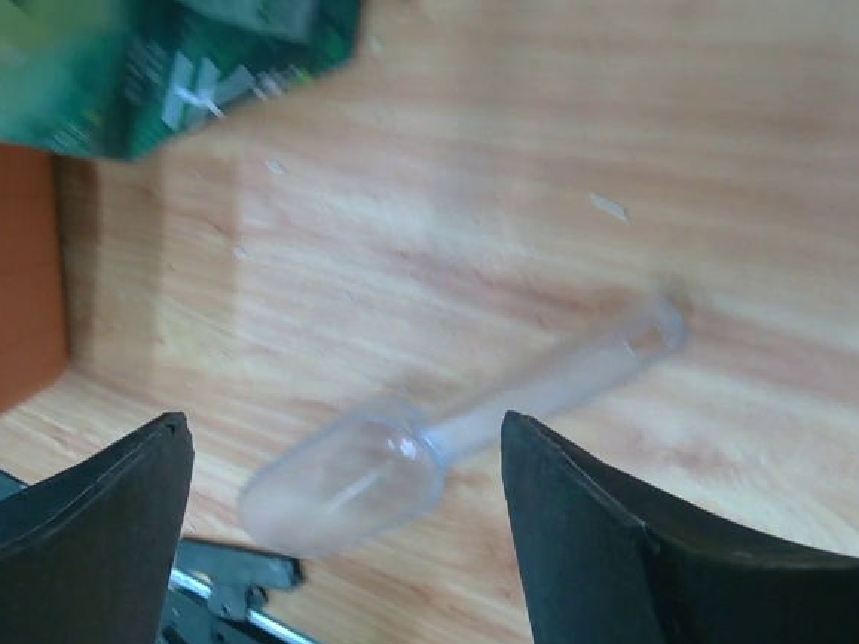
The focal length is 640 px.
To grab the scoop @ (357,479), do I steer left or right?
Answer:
right
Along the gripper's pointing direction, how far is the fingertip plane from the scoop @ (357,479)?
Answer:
9.4 cm
